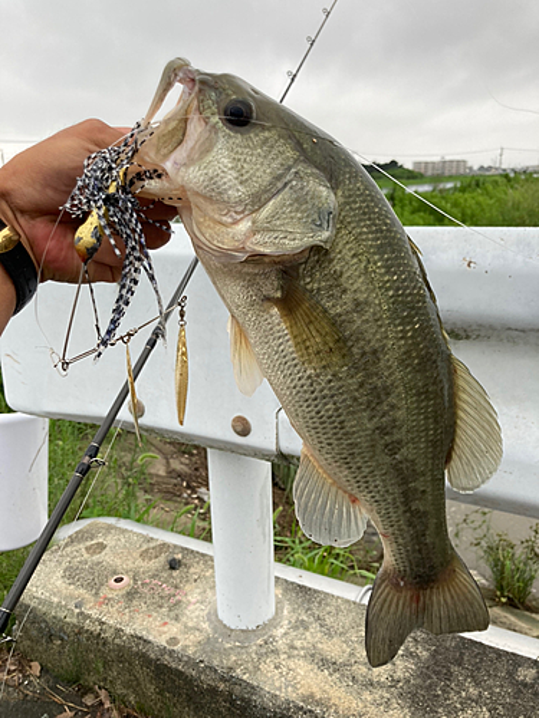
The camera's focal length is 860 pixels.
Operator: Pixel x=51, y=223 — depth? Answer in a sentence.
Robot: Pixel x=51, y=223 sits about 107.7 centimetres away.
Operator: The white pipe at x=242, y=539 or pixel x=204, y=158: which one is nearer the camera? Tell me briefly.
Robot: Pixel x=204, y=158, it seems.
Operator: What depth does the camera see pixel x=38, y=458 at? Tell me briefly.
Robot: Around 186.5 centimetres.
Operator: Tell me the distance from the camera to pixel x=299, y=279. Tell me briefly.
Robot: Around 93.7 centimetres.
